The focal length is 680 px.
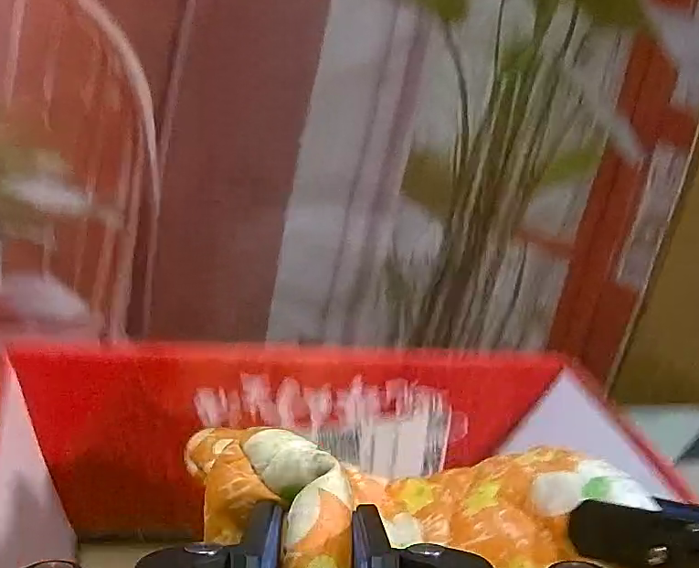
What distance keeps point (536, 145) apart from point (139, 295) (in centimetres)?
37.6

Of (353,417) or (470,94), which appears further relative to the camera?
(470,94)

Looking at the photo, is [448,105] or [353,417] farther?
[448,105]

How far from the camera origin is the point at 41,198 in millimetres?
514

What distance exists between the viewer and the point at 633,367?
726 mm

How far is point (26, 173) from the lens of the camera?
502mm

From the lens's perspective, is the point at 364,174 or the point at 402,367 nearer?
the point at 402,367

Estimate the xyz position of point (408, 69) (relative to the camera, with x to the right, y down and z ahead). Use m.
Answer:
(0.049, -0.176, 0.542)

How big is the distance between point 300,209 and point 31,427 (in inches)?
12.92

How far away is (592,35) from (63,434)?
528 millimetres

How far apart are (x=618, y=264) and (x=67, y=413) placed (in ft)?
1.829

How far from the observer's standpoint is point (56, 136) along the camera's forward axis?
49.5cm

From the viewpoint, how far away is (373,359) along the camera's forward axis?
0.342 metres

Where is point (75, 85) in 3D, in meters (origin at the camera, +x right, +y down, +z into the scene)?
(-0.207, -0.156, 0.482)

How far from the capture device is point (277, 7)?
495 mm

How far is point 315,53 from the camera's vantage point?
1.702 ft

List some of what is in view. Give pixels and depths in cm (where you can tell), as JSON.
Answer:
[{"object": "orange flowered cloth", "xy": [469, 507]}, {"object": "printed backdrop", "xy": [4, 12], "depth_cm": 44.0}, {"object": "open red box", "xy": [122, 433], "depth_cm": 31.5}]

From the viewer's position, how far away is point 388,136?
565 millimetres
